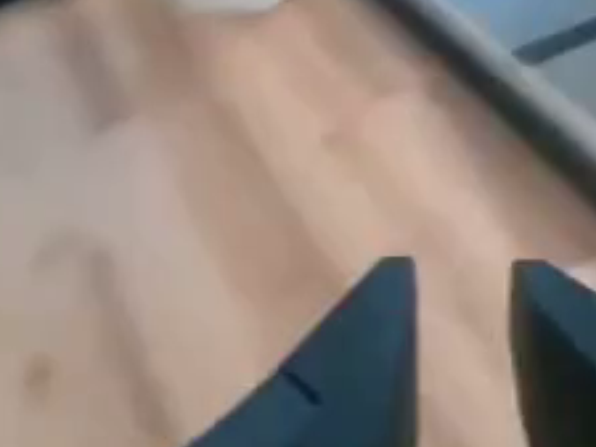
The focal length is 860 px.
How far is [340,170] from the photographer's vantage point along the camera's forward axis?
49.8 cm

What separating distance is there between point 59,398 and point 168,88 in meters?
0.234

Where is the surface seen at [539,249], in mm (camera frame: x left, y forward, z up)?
(-122, 430, -13)

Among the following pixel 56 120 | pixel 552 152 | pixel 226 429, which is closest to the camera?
pixel 226 429

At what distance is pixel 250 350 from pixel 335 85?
20.5 cm

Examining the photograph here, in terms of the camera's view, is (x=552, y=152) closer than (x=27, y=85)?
Yes

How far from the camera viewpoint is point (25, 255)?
49.2cm

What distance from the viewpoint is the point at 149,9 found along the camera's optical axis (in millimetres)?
657

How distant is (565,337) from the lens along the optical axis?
3.36 inches

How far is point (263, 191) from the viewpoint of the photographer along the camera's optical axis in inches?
19.52

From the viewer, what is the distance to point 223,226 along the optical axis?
48.2 centimetres

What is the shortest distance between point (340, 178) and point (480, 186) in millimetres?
79

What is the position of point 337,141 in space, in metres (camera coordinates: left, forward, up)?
(-0.025, 0.515, 0.049)

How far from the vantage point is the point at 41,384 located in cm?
42.9

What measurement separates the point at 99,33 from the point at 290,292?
30.1 centimetres

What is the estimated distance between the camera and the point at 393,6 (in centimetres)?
60.5

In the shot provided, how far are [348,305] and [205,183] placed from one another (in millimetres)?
422

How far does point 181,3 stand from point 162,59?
68 millimetres

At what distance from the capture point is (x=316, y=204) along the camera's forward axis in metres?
0.482

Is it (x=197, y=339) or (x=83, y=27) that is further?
(x=83, y=27)

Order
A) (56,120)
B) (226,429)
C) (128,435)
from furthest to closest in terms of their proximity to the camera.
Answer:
(56,120) → (128,435) → (226,429)

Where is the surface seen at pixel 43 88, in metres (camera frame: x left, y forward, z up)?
(0.170, 0.603, 0.093)

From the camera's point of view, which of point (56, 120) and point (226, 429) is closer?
point (226, 429)
